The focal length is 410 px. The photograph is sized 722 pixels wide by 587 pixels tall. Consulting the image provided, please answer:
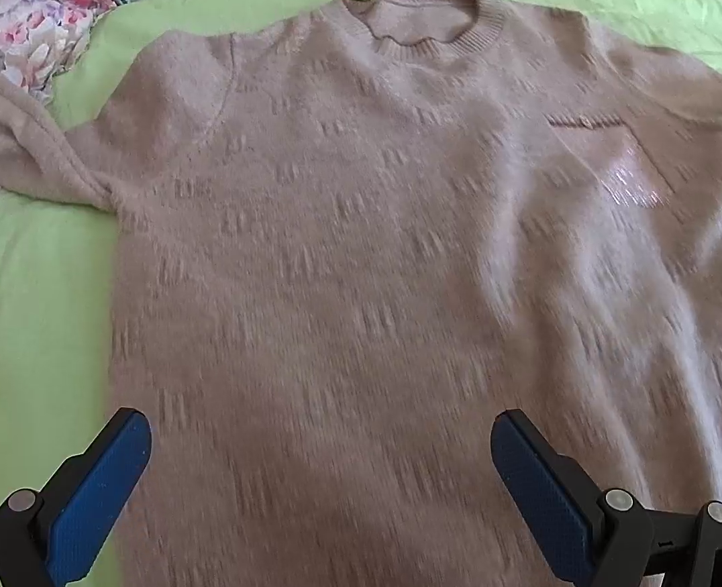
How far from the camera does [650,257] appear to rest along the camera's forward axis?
199mm

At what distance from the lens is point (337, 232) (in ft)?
0.70

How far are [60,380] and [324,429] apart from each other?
0.16 metres

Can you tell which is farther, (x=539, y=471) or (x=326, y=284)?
(x=326, y=284)

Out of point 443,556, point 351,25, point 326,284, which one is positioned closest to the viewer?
point 443,556

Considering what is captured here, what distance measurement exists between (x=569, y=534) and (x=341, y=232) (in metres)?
0.18

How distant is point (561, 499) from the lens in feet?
0.23

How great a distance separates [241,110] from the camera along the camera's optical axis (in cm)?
27.7

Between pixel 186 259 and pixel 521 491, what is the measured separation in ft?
0.63

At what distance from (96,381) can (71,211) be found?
0.15 m

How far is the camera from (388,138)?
25.3cm

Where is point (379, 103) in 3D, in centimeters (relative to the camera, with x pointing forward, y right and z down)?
(26.7, 1.5, -13.2)

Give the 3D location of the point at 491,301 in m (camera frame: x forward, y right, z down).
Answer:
(0.188, 0.062, 0.004)

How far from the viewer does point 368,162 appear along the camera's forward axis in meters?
0.24

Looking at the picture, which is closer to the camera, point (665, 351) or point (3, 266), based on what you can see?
point (665, 351)

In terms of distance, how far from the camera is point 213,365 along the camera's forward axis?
0.580 feet

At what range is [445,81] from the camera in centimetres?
27.8
